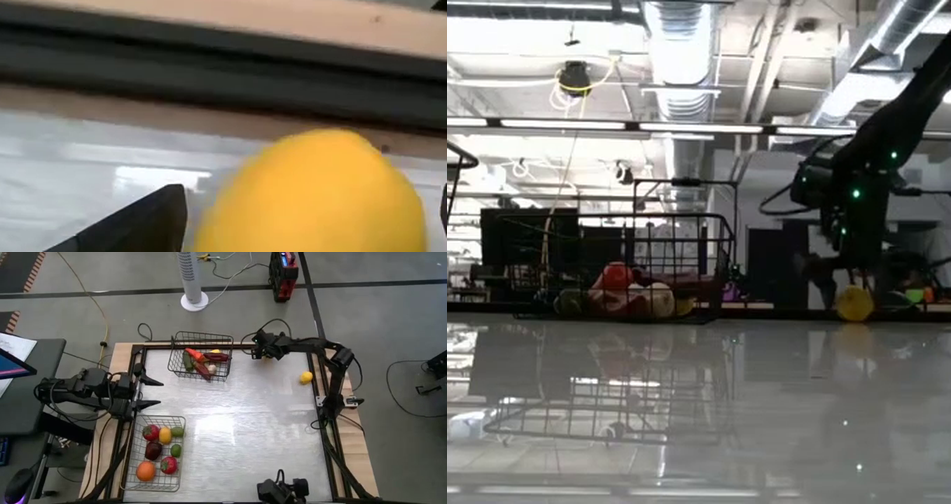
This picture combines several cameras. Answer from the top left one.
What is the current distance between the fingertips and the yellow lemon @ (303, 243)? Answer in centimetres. 2.3
